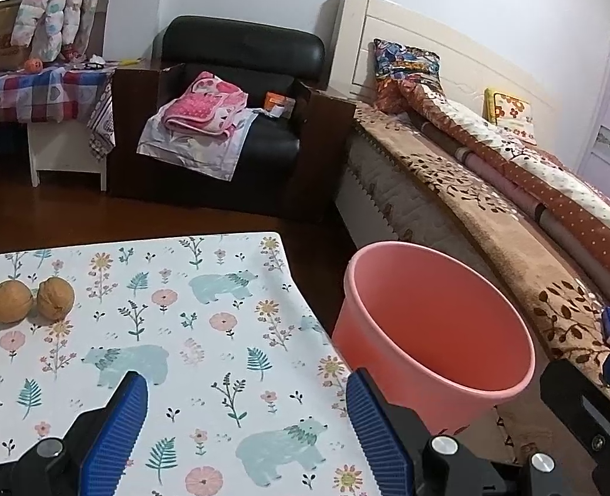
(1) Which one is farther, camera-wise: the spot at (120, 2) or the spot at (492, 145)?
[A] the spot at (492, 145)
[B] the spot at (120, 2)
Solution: [B] the spot at (120, 2)
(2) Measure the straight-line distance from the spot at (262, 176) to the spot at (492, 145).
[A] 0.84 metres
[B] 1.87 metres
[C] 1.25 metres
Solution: [A] 0.84 metres
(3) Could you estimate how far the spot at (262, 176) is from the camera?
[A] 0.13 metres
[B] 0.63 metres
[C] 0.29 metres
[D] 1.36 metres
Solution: [D] 1.36 metres
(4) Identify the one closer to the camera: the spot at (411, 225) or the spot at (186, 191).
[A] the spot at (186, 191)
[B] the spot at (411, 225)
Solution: [B] the spot at (411, 225)
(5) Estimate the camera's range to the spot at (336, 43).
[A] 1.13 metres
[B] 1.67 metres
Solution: [B] 1.67 metres
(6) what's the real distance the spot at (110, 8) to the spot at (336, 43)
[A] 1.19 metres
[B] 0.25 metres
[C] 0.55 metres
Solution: [A] 1.19 metres
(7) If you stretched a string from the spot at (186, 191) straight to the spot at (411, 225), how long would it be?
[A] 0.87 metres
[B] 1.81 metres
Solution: [A] 0.87 metres
